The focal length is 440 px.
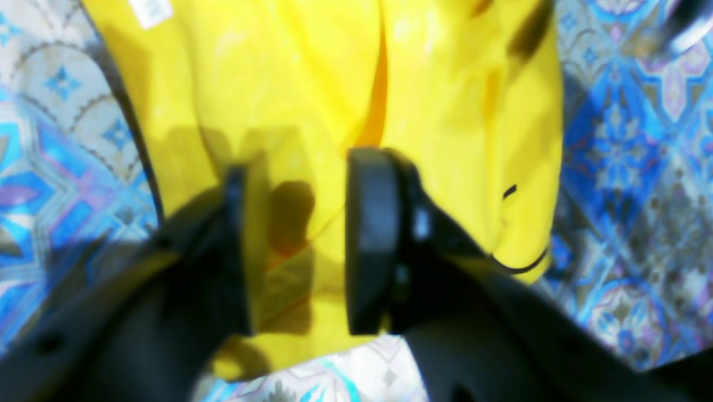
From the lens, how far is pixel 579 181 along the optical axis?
0.315 m

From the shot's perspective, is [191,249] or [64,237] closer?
[191,249]

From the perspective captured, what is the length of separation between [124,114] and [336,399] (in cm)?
17.0

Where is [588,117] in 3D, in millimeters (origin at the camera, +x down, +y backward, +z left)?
(-57, -317, -159)

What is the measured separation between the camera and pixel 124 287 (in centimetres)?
7.1

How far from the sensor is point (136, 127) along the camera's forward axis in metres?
0.182

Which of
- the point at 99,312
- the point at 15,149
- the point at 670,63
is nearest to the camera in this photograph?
the point at 99,312

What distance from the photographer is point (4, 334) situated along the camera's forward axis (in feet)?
0.530

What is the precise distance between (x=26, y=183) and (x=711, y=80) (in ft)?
1.567

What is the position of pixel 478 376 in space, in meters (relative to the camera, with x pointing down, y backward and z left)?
(0.029, -0.073, -0.020)

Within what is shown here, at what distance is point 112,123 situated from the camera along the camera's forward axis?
178mm

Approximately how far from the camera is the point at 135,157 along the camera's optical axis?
18.2cm

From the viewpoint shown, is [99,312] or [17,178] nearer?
[99,312]

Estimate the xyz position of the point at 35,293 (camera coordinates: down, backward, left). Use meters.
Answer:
(0.037, -0.166, 0.129)

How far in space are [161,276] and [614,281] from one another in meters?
0.342

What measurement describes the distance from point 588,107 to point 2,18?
334 mm

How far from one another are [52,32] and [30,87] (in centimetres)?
2.4

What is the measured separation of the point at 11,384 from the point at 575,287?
32.8cm

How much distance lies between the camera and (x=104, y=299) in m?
0.068

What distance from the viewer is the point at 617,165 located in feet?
1.090

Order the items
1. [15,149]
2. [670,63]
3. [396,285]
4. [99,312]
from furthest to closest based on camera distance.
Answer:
[670,63] > [15,149] > [396,285] > [99,312]

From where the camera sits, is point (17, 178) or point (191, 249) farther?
point (17, 178)

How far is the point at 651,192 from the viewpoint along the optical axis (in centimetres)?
35.0
